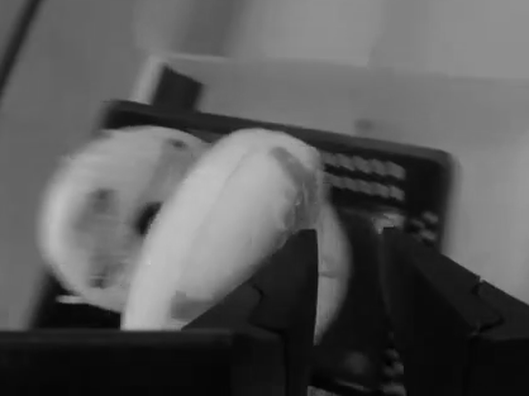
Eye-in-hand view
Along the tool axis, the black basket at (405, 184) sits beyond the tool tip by 5.1 centimeters.
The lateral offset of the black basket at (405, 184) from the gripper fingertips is 2.5 centimeters to the right.
